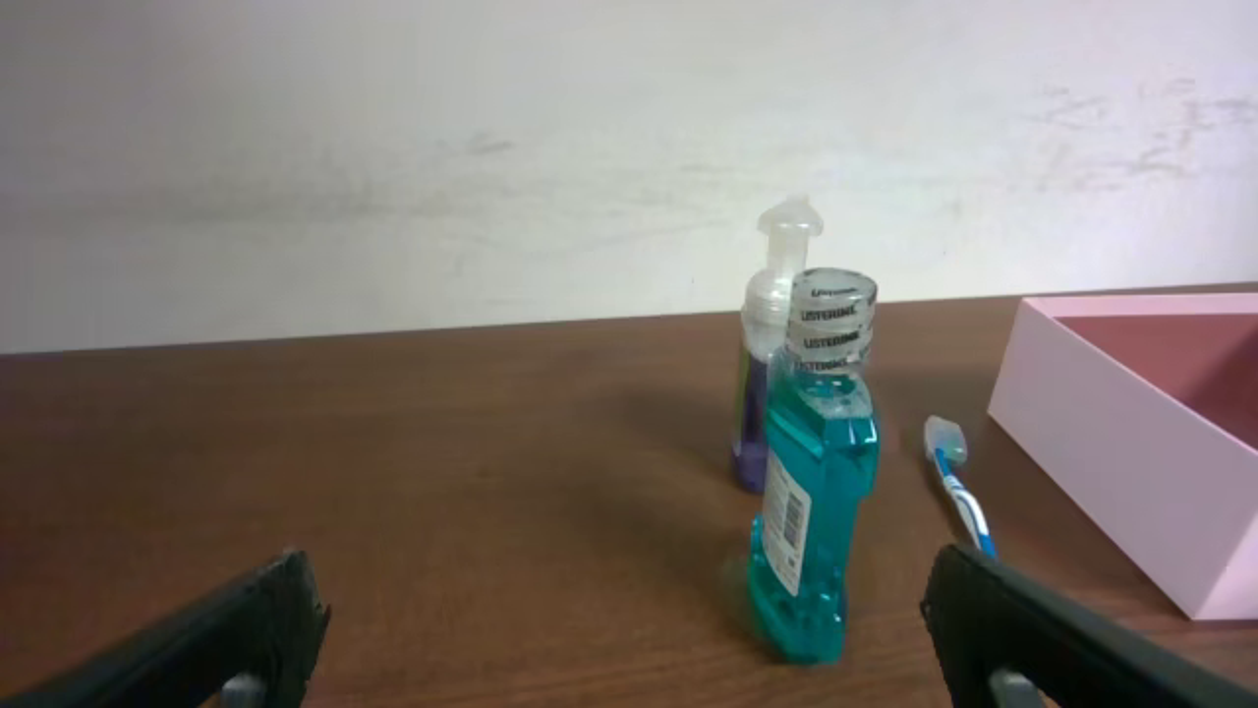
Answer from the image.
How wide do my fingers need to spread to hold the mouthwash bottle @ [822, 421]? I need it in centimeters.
4.6 centimeters
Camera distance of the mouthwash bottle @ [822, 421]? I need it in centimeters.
24.4 centimeters
